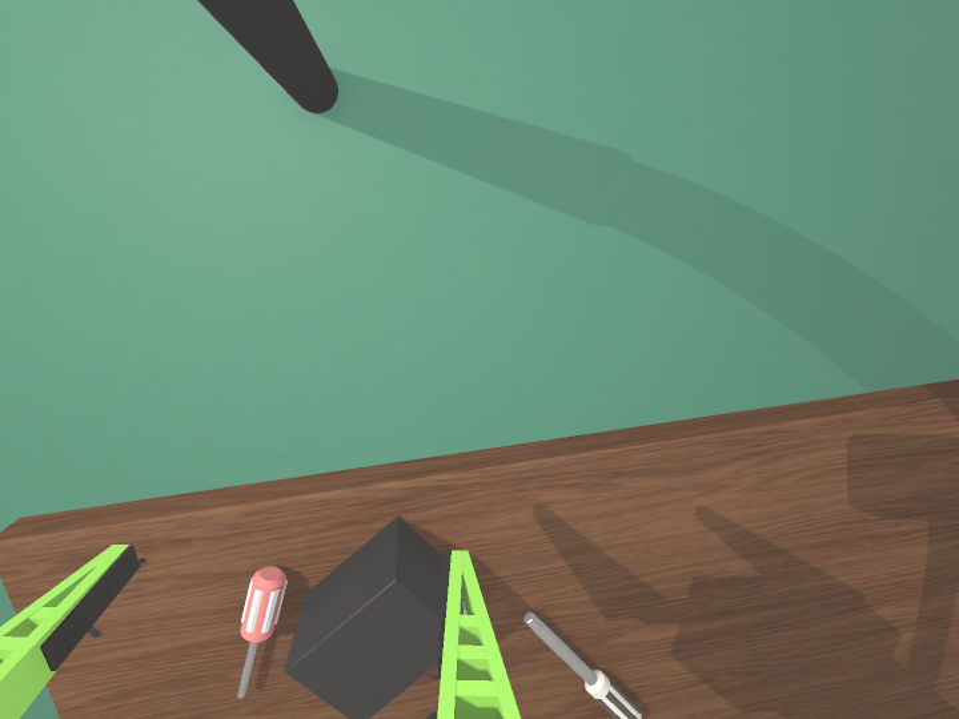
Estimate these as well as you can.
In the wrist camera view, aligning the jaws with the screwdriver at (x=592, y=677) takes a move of 12 centimeters to the right and 25 centimeters down.
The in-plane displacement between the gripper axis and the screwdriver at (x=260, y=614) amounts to 8 centimeters to the left and 16 centimeters down.
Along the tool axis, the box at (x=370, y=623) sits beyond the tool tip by 9 centimeters.
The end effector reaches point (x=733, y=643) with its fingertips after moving 23 centimeters to the right, 25 centimeters down and 17 centimeters forward.
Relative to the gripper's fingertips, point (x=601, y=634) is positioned 13 centimeters to the right, 22 centimeters down and 16 centimeters forward.
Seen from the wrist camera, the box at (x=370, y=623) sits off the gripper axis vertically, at 13 centimeters down.
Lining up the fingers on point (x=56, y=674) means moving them 21 centimeters to the left and 21 centimeters down.
